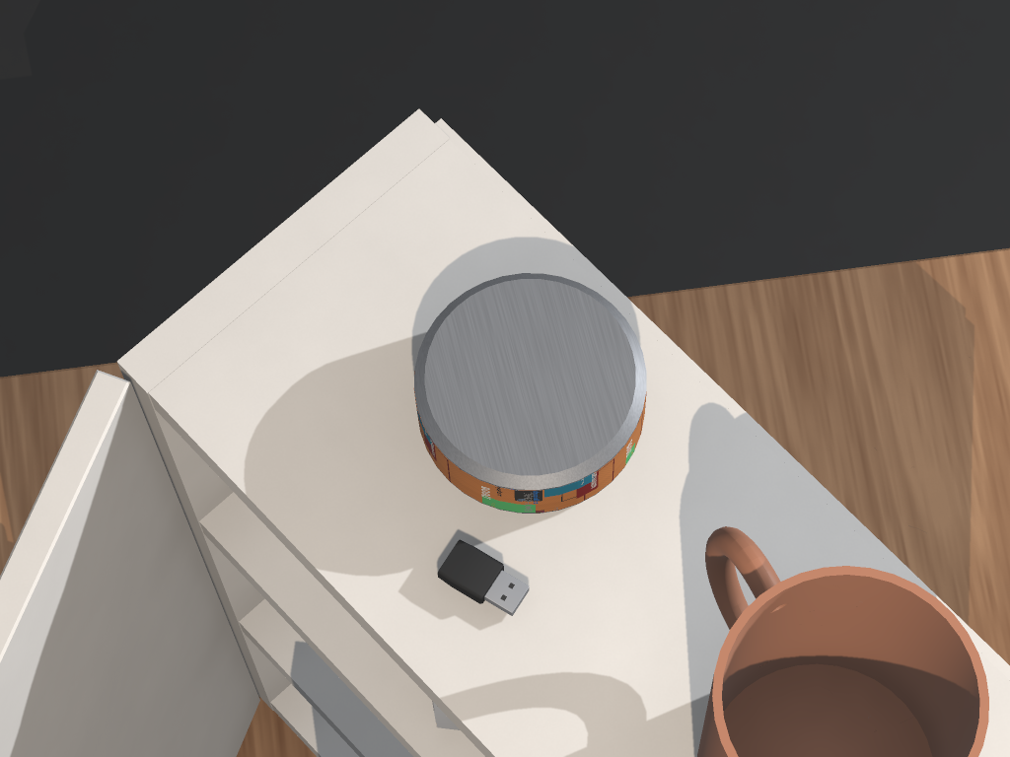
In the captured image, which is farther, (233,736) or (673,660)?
(233,736)

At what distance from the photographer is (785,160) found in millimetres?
2433

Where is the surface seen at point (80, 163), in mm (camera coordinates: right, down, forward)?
(-382, -194, 2444)

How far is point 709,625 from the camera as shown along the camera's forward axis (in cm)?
98.9

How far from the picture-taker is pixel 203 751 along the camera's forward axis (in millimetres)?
1380

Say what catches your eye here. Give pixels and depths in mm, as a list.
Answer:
- can [531,392]: 985 mm

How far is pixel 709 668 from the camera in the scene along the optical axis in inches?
38.69

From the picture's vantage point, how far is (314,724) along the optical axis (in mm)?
1455

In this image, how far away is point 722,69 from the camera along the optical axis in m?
2.467

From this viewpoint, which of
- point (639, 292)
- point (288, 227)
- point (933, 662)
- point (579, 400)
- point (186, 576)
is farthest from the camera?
point (639, 292)

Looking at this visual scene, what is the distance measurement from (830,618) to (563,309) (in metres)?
0.157

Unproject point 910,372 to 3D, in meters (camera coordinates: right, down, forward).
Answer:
(0.230, -0.004, 1.542)

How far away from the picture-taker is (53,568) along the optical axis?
3.327ft

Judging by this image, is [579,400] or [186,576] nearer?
[579,400]

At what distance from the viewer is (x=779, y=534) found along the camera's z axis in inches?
39.39

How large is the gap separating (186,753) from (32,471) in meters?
0.254

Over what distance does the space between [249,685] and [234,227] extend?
1035 mm

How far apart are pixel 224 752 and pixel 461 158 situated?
48.5 centimetres
